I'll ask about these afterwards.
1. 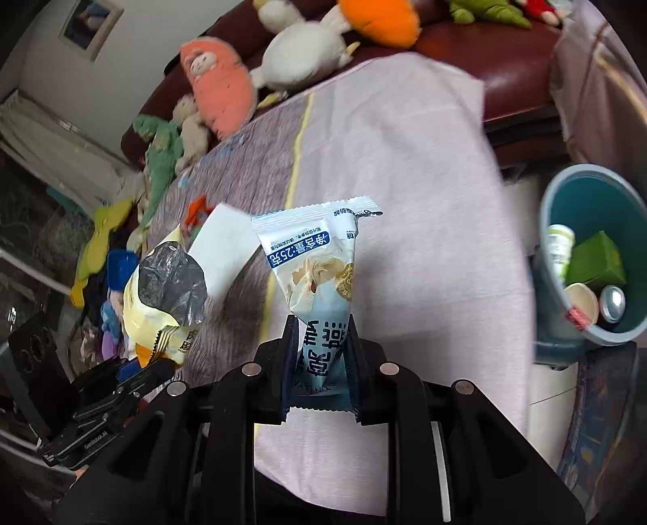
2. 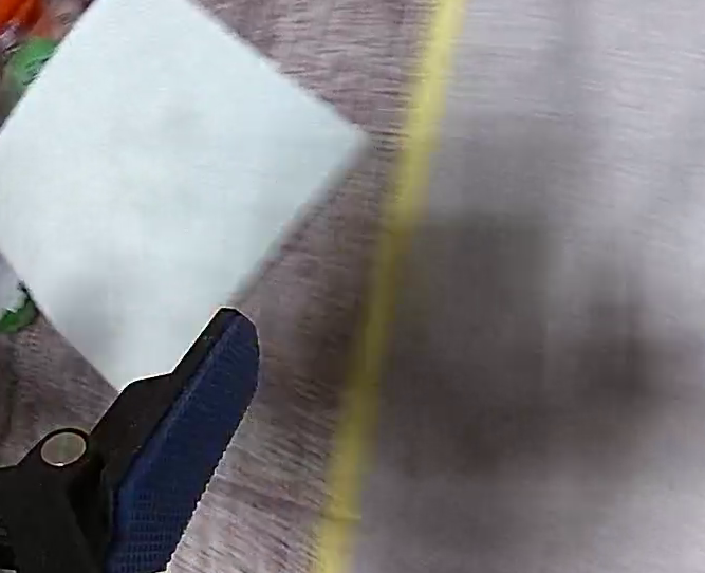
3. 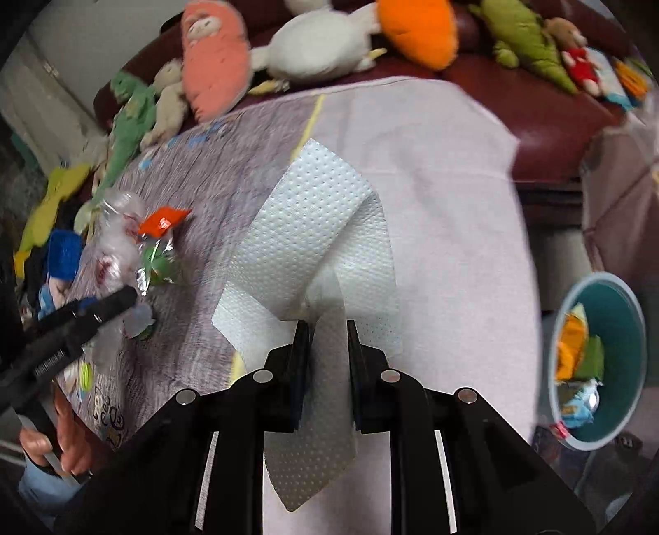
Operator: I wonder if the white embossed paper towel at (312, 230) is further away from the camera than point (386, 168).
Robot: Nope
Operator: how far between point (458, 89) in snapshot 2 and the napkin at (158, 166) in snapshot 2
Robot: Roughly 11.8 centimeters in a straight line.
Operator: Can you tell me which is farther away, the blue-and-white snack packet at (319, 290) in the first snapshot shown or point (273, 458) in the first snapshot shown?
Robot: Point (273, 458) in the first snapshot shown, by depth.
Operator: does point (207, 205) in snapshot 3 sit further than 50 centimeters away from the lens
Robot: Nope
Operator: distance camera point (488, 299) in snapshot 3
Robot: Maybe 17.8 centimeters.
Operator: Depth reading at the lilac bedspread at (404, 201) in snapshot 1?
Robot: About 24.3 centimeters.
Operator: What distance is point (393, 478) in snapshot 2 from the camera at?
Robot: Somewhere near 20.9 centimeters.
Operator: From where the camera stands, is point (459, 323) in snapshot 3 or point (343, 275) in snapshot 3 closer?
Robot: It looks like point (343, 275) in snapshot 3 is nearer.
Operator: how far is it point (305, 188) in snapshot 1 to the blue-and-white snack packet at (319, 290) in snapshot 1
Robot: They're about 27.1 centimeters apart.
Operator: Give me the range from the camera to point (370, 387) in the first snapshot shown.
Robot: Estimated at 7.1 centimeters.
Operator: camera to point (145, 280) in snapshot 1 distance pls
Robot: Close to 14.2 centimeters.
